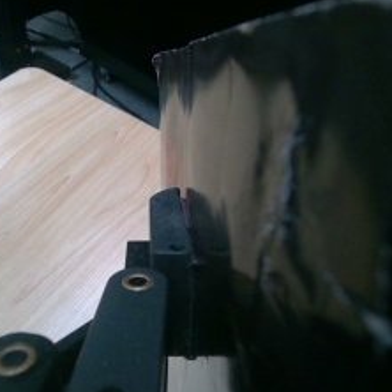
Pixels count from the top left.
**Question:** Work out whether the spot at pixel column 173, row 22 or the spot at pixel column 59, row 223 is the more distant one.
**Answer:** The spot at pixel column 173, row 22

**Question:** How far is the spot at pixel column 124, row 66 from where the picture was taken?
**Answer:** 1.41 metres

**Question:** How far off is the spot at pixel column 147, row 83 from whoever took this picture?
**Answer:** 1.41 metres

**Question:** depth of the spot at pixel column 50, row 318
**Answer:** 0.31 metres

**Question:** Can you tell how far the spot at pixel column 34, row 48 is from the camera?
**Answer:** 1.46 metres

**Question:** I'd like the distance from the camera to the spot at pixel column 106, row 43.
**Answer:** 1.40 metres

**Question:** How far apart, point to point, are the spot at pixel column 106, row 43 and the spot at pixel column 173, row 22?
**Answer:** 0.31 metres

